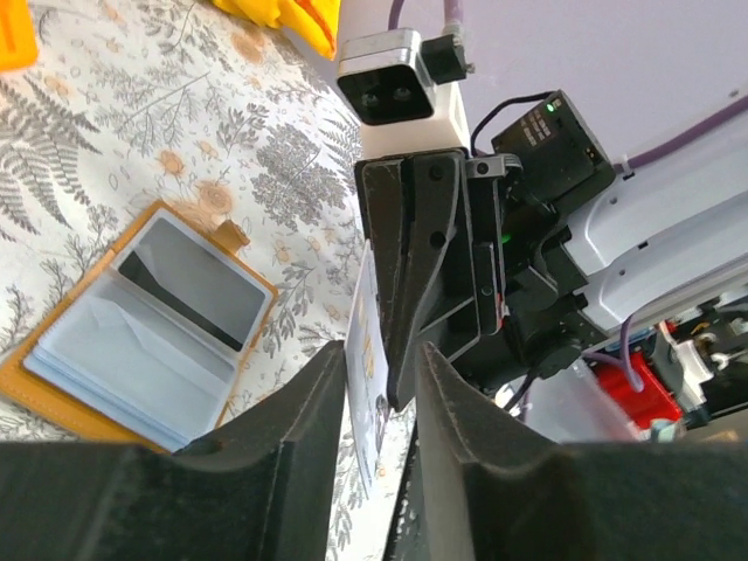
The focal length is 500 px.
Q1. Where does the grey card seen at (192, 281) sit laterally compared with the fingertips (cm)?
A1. left 11.9 cm

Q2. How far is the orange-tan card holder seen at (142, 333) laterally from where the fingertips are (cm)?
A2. left 12.9 cm

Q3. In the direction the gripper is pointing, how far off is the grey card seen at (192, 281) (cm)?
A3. about 12.0 cm

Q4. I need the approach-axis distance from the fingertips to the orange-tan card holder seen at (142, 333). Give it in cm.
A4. about 7.0 cm

